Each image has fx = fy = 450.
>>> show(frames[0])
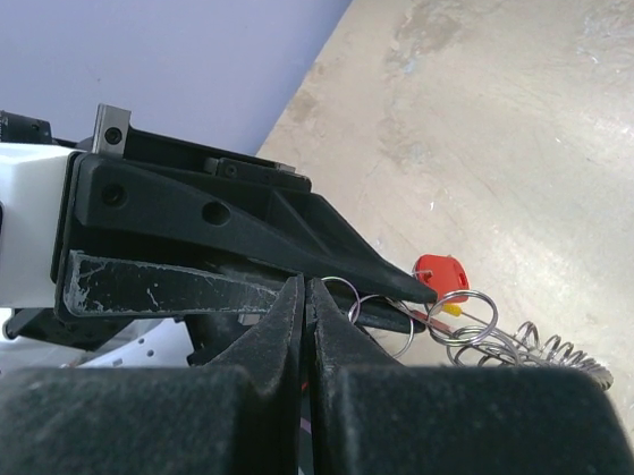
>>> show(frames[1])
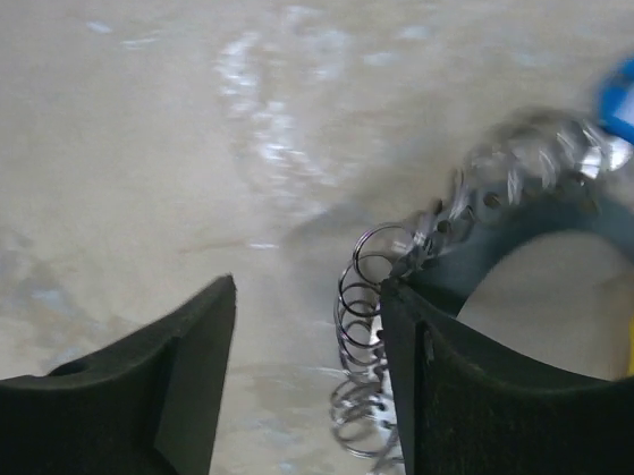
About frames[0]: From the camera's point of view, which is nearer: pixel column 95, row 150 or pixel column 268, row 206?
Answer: It's pixel column 95, row 150.
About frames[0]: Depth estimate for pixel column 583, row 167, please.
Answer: Close to 375 millimetres.
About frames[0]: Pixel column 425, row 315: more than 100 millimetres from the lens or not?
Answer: yes
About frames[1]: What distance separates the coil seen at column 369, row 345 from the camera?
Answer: Roughly 158 millimetres.
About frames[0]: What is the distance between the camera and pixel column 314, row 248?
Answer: 159 millimetres, roughly.
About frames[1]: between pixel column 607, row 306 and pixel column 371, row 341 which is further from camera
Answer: Pixel column 371, row 341.
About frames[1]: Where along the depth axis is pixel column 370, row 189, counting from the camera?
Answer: About 137 millimetres from the camera.
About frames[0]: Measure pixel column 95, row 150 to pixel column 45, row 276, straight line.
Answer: About 48 millimetres, straight-line.
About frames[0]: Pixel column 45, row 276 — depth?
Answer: Maybe 154 millimetres.
